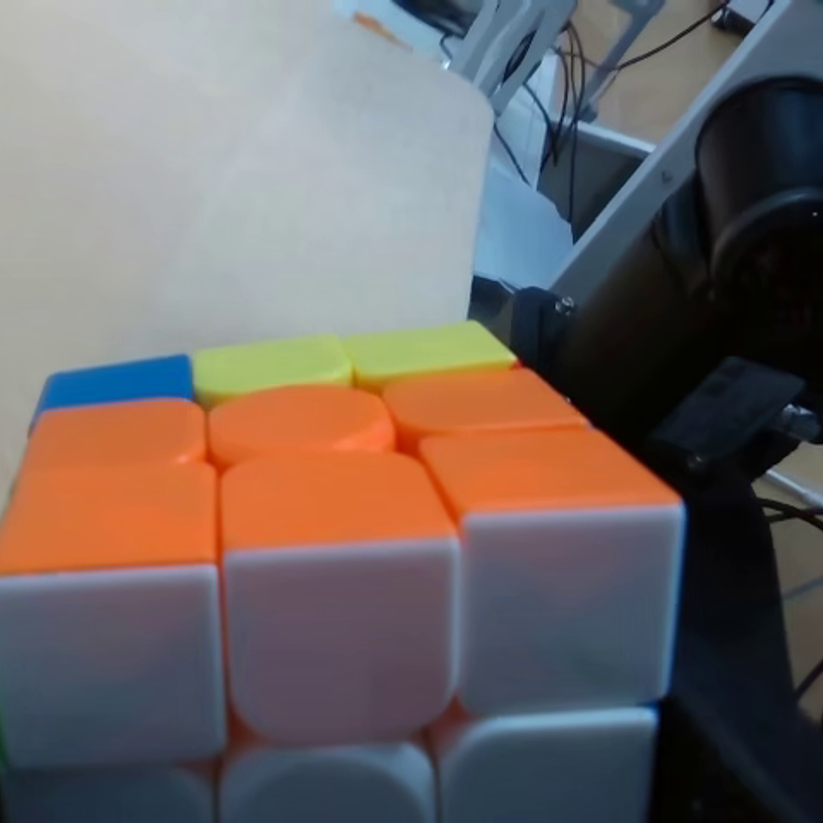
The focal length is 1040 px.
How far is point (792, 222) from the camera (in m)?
0.35
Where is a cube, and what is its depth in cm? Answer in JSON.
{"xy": [340, 540], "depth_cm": 7.6}
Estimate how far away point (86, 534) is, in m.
0.08
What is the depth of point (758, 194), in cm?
35.8
